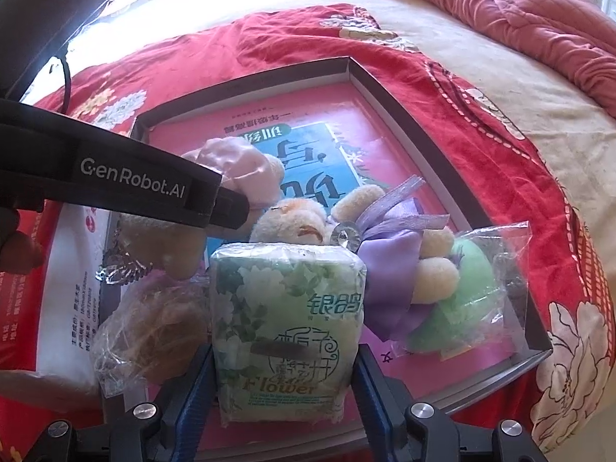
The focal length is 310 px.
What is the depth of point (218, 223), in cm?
14.9
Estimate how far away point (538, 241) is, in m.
0.16
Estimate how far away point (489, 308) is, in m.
0.11
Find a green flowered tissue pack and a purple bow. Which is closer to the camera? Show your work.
Green flowered tissue pack: at (286, 306), depth: about 9.9 cm
Purple bow: at (392, 226), depth: about 12.1 cm
Compare the depths: 9.9 < 12.1
Closer to the camera: green flowered tissue pack
